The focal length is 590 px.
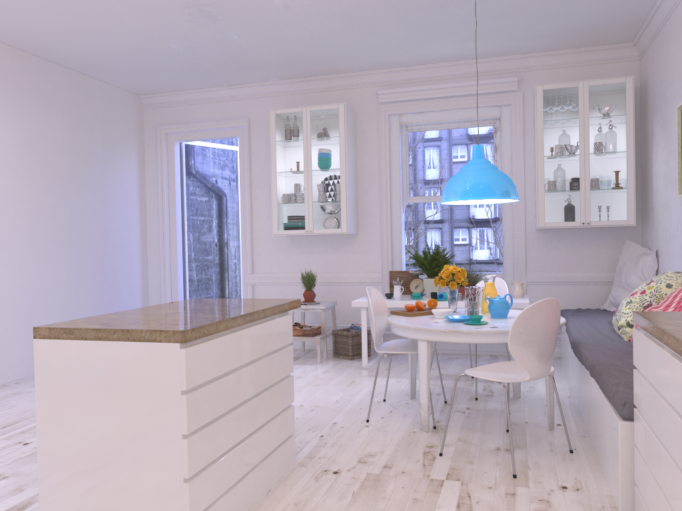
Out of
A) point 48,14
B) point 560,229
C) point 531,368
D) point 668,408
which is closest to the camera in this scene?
point 668,408

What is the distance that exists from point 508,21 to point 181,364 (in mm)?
4095

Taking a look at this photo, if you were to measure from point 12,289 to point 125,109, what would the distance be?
2517 mm

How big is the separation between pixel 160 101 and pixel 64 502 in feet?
18.1

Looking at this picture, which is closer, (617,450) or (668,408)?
(668,408)

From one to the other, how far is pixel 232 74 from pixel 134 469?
4840 millimetres

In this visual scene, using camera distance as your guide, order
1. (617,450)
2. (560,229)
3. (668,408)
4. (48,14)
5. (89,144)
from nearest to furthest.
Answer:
(668,408), (617,450), (48,14), (560,229), (89,144)

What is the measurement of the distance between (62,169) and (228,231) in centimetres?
236

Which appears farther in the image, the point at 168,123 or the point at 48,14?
the point at 168,123

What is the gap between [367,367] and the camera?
530 cm

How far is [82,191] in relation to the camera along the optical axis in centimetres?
599

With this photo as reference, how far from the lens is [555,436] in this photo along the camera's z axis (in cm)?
340

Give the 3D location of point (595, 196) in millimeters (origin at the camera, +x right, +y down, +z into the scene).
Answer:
(2261, -525, 5256)

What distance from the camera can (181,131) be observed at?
6.85 meters

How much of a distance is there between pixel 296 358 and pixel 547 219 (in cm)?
273

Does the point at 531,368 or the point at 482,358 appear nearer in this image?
the point at 531,368

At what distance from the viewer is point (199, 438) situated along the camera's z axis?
2150mm

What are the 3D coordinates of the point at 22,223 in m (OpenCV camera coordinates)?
(-2.83, -0.29, 5.25)

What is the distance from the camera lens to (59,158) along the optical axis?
5700mm

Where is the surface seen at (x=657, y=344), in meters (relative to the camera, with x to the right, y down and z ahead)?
(1.04, 0.30, 1.95)

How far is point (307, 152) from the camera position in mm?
6008

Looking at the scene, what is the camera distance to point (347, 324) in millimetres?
6348

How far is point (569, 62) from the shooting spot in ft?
18.5
